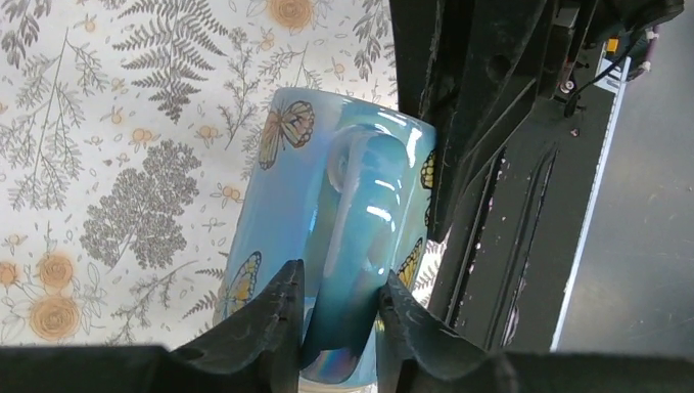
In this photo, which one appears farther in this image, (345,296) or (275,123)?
(275,123)

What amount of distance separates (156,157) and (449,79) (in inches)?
12.95

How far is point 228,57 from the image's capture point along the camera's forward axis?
1.429 ft

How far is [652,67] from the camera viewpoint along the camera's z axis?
54.7 centimetres

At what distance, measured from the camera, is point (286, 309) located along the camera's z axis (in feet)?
0.330

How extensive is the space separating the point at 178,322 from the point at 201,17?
11.51 inches

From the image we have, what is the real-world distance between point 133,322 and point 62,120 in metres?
0.194

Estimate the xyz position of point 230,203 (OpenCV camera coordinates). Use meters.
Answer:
(-0.112, 0.007, 0.422)

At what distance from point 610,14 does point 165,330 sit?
442 mm

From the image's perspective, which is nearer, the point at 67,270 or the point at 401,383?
the point at 401,383

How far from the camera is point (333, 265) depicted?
0.134 metres

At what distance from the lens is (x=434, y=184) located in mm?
174

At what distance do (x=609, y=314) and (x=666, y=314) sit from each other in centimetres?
8.3

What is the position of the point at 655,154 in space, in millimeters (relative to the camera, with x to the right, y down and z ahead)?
(377, -51, 537)

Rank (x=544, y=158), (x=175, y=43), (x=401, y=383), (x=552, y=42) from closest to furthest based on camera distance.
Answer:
(x=401, y=383), (x=552, y=42), (x=175, y=43), (x=544, y=158)

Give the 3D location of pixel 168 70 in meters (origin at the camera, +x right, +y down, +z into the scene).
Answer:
(-0.170, -0.119, 0.421)

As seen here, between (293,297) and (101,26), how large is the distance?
41.2 centimetres

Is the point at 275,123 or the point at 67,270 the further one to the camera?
the point at 67,270

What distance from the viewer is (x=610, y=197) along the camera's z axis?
51.7cm

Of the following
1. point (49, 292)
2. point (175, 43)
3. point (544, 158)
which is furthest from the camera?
point (544, 158)

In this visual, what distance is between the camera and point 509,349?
1.539 feet

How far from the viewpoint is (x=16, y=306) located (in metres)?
0.373

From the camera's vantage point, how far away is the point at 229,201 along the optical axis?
16.63 inches
